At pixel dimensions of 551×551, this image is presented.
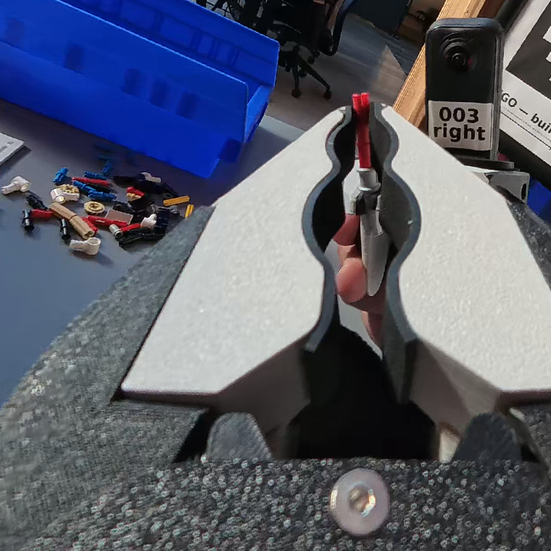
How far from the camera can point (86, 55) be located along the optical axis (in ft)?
1.289

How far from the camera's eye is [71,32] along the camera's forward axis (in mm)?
382

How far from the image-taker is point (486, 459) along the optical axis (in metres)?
0.059

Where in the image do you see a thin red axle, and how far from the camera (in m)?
[360,130], 0.128 m

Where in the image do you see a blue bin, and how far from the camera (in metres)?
[72,23], 0.377 metres

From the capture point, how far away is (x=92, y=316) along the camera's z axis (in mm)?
84

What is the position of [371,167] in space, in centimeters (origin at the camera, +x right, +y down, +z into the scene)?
(2.7, -3.0, 12.8)

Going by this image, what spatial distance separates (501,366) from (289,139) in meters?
0.565

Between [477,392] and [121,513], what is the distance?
0.141ft

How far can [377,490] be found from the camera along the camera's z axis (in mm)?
57

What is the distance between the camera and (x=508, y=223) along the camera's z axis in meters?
0.086

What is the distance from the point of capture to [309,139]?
11.2cm

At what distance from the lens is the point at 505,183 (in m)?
0.193

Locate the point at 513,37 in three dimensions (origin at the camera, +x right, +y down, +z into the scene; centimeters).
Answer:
(30.3, -30.0, 52.6)
